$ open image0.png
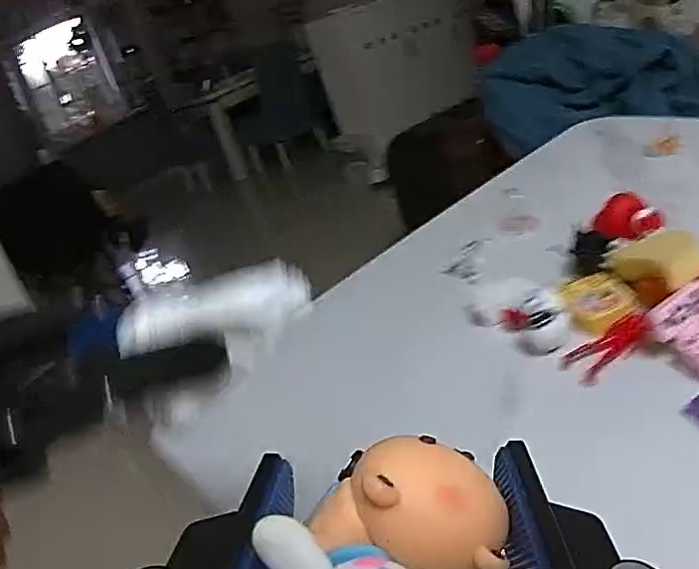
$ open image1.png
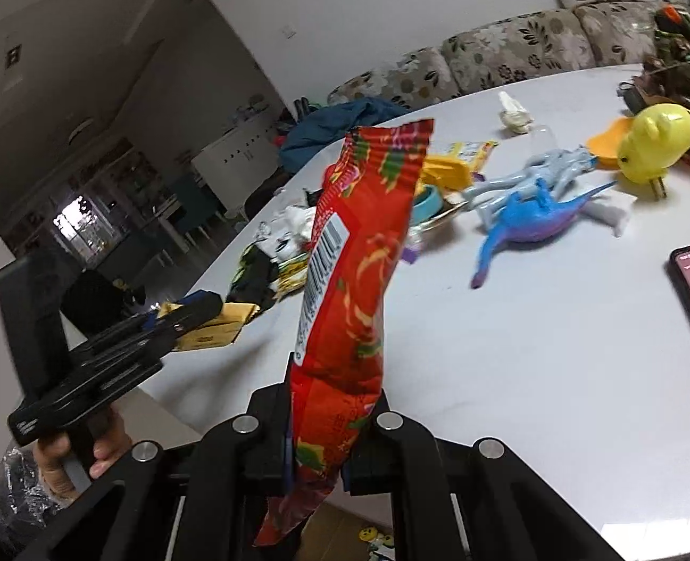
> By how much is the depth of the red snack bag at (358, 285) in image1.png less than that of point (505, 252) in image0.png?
0.54 m
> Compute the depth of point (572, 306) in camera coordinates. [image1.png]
0.17 m
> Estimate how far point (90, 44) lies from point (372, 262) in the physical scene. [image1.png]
3.55 m
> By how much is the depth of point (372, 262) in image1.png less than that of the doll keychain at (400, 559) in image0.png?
0.03 m
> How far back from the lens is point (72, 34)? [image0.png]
4.37 m
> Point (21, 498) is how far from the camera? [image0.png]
1.87 m
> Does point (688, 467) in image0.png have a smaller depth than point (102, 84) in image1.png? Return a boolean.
true
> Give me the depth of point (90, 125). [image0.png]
4.55 m
